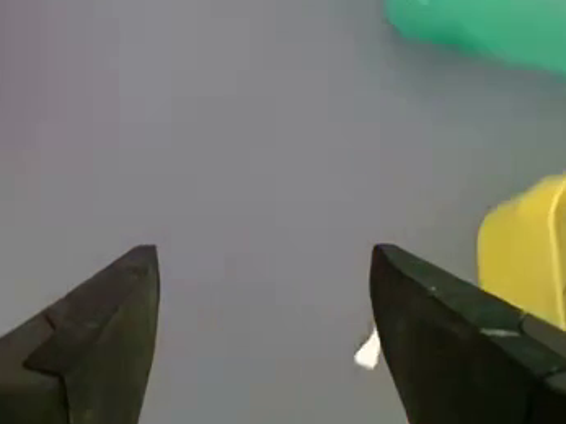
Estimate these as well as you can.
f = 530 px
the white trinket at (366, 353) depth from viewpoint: 23.8cm.
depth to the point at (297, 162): 24.2cm.
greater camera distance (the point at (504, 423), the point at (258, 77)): The point at (258, 77).
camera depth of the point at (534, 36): 22.4cm.
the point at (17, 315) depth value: 22.5cm.
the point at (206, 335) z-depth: 23.3cm.
